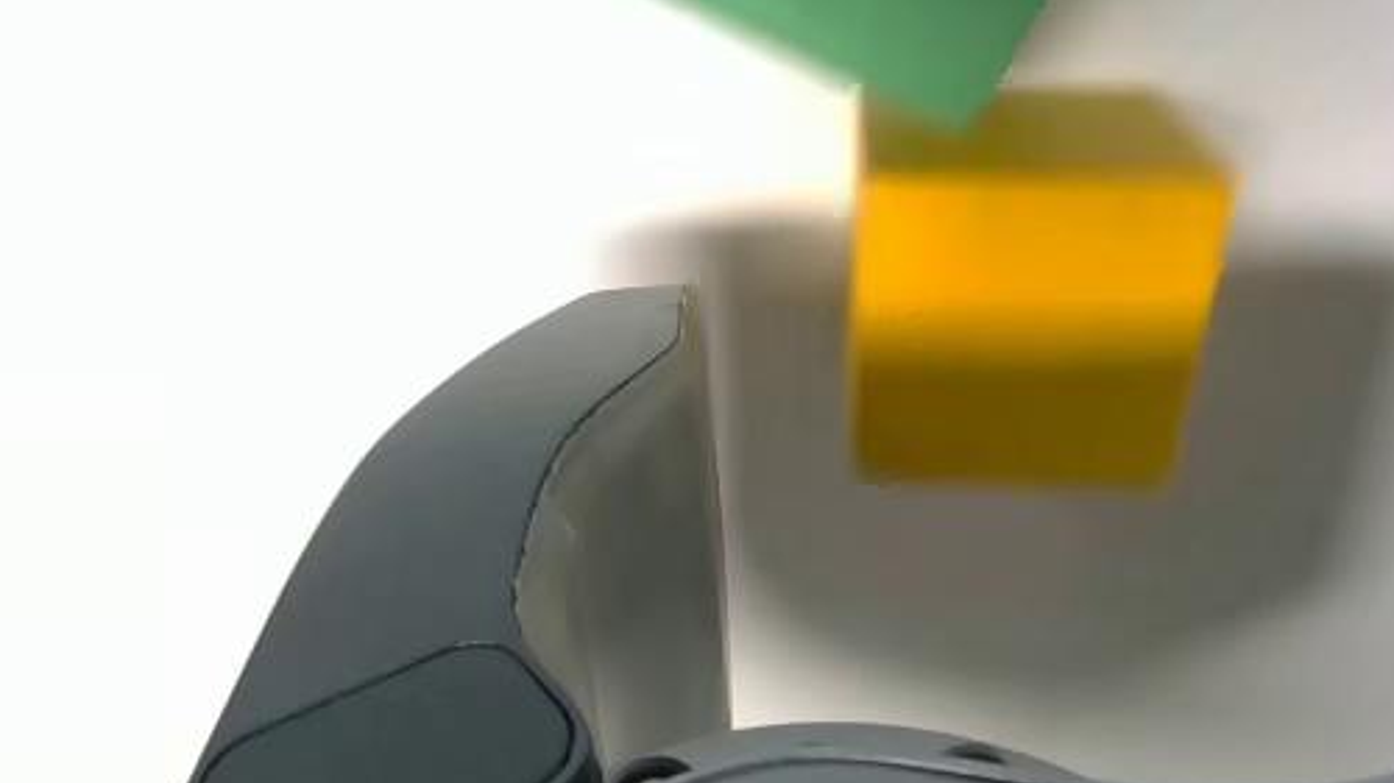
By my estimate, the yellow cube at pixel x=1041, y=324 is 12cm from the camera.
The yellow cube at pixel x=1041, y=324 has a width of 4cm.
